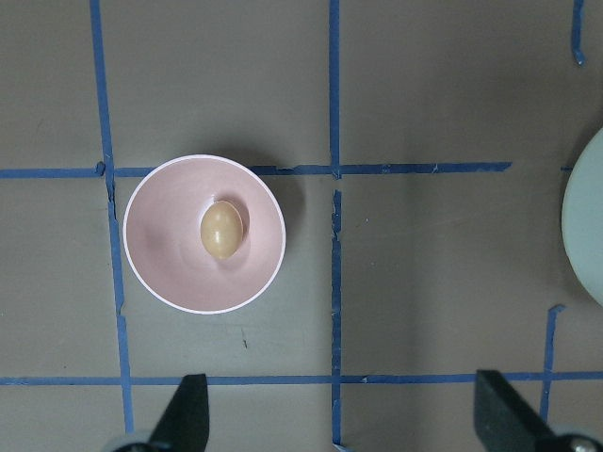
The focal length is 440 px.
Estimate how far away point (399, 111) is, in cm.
45.0
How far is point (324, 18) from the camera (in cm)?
43.5
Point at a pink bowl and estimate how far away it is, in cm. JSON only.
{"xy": [168, 258], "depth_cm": 44.8}
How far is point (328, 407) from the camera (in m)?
0.50
